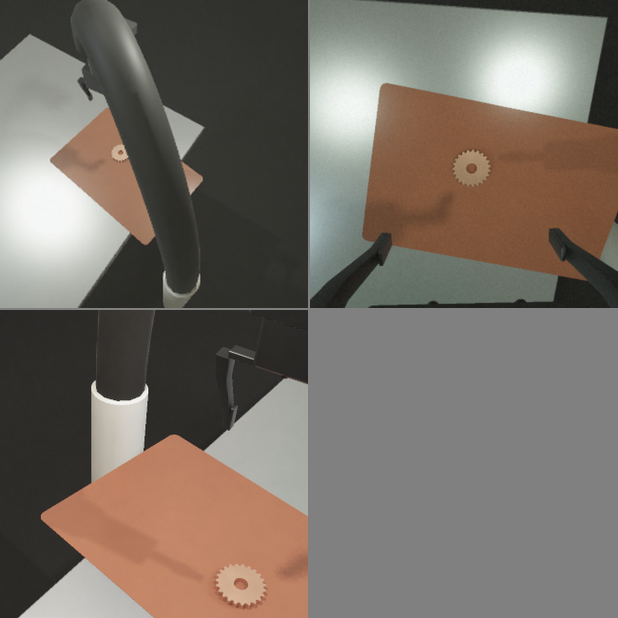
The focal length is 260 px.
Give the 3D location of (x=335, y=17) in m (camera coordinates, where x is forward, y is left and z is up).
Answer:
(0.330, 0.169, 0.179)

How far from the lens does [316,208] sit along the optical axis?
0.39 meters

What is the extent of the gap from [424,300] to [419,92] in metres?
0.35

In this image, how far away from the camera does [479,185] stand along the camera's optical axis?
0.39 meters

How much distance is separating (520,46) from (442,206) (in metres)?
0.26

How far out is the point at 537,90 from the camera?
0.36 m

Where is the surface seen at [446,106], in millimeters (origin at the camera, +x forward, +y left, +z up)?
(360, 25, 67)

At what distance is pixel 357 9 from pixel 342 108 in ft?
0.44

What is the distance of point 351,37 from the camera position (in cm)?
33.7

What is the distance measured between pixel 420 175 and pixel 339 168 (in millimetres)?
123

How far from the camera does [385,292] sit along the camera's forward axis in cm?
43.2

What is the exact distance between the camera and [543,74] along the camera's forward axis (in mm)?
353

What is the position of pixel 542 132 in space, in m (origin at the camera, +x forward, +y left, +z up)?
(0.371, -0.112, 0.031)

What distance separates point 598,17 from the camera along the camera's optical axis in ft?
1.11

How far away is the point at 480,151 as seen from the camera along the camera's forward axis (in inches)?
14.79

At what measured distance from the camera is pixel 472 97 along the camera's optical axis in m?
0.36

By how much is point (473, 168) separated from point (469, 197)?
4.6cm
